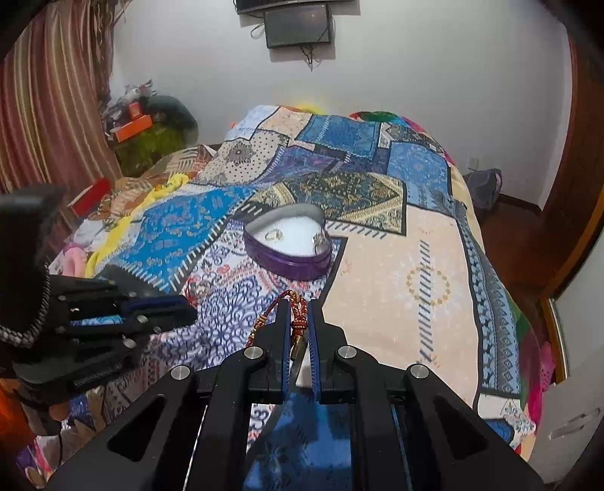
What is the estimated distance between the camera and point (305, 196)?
0.35 metres

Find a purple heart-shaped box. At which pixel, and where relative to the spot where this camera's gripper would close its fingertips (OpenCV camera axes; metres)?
(289, 247), offset (-0.006, -0.039, 0.121)

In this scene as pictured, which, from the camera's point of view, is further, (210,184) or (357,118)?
(357,118)

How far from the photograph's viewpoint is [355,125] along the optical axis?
0.72 meters

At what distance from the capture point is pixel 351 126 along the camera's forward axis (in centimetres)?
71.5

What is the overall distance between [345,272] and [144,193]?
3.142ft

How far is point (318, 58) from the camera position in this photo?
3.496 ft

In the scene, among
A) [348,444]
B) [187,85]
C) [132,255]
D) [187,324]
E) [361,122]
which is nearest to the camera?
[348,444]

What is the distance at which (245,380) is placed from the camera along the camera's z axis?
0.213 feet

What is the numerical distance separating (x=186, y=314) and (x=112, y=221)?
2.708 ft

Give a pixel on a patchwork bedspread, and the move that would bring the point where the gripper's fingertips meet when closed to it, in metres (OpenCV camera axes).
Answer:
[396, 264], offset (0.117, -0.019, 0.119)

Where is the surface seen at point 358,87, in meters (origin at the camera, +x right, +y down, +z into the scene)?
(0.403, -1.003, 1.150)

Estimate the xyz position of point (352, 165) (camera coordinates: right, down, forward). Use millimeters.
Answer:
(147, -211, 549)

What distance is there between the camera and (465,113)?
101.0 centimetres

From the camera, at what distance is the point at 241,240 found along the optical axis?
1.015 ft

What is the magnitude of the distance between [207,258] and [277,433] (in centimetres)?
21.9

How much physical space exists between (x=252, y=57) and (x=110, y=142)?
1218mm

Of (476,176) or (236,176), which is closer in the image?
(236,176)

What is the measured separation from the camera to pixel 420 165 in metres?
0.59
